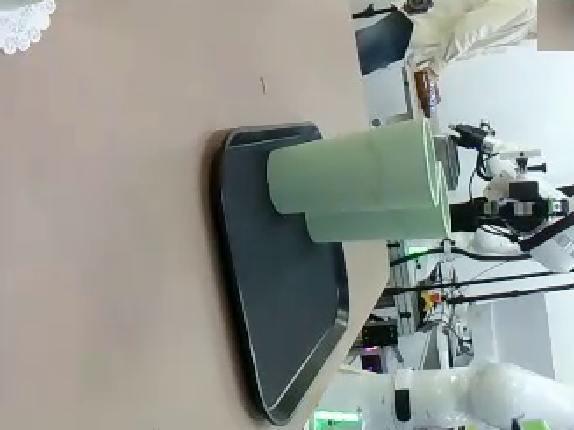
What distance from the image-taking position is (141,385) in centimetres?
37.0

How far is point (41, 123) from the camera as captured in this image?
31.2cm

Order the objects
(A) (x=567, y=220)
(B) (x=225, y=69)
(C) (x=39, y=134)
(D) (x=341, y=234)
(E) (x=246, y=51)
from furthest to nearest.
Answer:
(A) (x=567, y=220) > (D) (x=341, y=234) > (E) (x=246, y=51) > (B) (x=225, y=69) > (C) (x=39, y=134)

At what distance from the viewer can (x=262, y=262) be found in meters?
0.58

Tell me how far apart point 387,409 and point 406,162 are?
2.041 feet

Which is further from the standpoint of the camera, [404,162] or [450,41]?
[450,41]

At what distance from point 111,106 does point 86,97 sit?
26 mm

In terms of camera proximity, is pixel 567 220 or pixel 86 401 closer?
pixel 86 401

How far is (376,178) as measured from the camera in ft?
1.89

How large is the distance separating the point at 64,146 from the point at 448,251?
2395 mm

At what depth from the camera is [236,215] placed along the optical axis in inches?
21.16

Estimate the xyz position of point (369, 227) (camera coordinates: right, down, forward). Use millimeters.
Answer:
(91, 14, 702)

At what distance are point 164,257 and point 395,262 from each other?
83.24 inches

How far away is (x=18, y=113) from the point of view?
0.964ft

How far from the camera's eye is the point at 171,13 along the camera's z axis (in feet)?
1.52

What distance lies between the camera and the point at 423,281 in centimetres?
264.3

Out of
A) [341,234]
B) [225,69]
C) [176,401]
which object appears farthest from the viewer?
[341,234]

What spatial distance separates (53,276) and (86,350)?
0.05 m

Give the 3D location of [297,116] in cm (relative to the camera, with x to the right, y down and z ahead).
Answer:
(1.2, -11.8, 75.8)

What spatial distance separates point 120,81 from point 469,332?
2532 mm

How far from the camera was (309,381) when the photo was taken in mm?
628

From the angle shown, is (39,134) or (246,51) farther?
(246,51)

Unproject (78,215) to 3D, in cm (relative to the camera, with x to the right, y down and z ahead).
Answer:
(-11.4, 0.0, 33.5)
